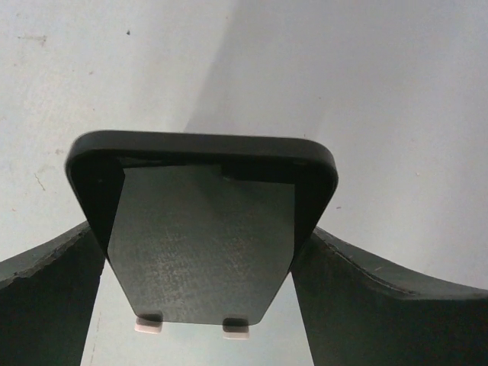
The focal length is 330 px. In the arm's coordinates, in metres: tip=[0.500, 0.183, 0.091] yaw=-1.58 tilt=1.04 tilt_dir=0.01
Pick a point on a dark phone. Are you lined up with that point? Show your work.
Dark phone: pixel (201, 229)
Where the gripper would land, going straight down: (194, 223)
Offset right in the picture ≈ 0.005 m
Offset up in the picture ≈ -0.003 m
Picture right, in the arm's axes = (cos(yaw), sin(yaw)) = (cos(-1.58), sin(-1.58)) = (-0.009, -1.000)
Picture up, in the arm's axes = (-sin(yaw), cos(yaw)) = (1.000, -0.009)
Move = offset right · picture right + offset up · picture up = 0.005 · (-0.009, -1.000) + (-0.003) · (1.000, -0.009) = (-0.003, -0.005) m
New position = tip + move = (0.500, 0.183) + (-0.003, -0.005) = (0.497, 0.178) m
Distance to move = √((-0.003)² + (-0.005)²) = 0.006 m
Lined up (within 0.02 m)? 0.006 < 0.02, so yes
